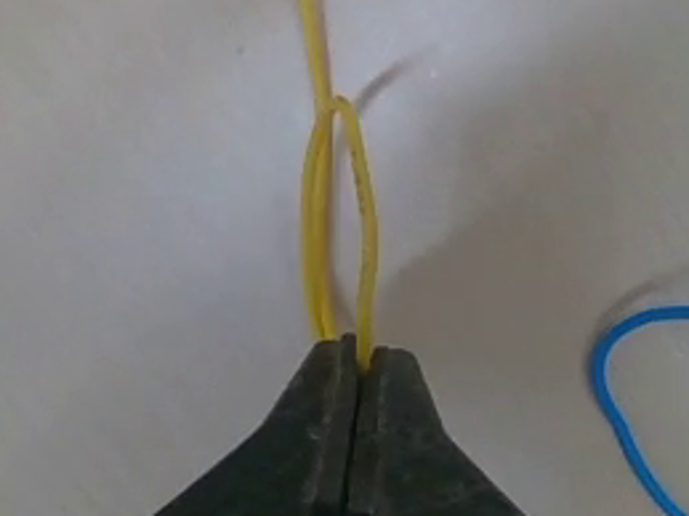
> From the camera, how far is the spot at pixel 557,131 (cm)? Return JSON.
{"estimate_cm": 15.3}
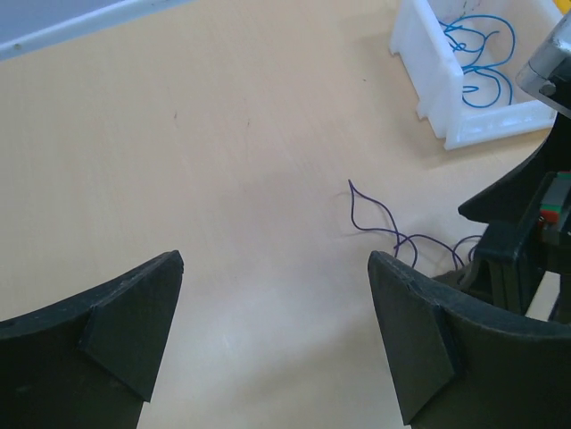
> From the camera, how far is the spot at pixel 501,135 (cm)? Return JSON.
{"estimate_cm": 33.8}
